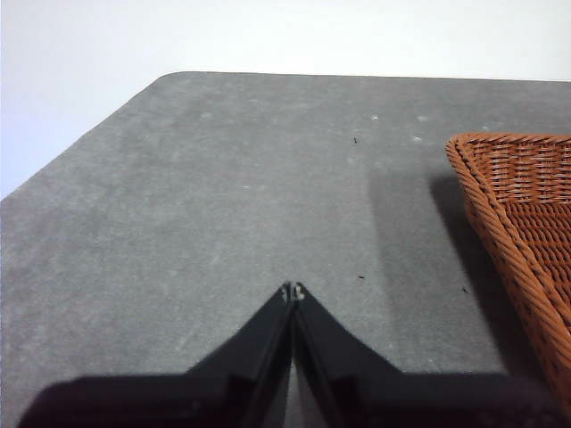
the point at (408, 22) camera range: 66 centimeters
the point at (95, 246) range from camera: 33 centimeters
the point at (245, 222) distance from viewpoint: 35 centimeters
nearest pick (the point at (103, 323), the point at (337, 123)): The point at (103, 323)
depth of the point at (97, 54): 71 centimeters
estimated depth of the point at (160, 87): 68 centimeters
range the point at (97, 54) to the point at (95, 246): 52 centimeters
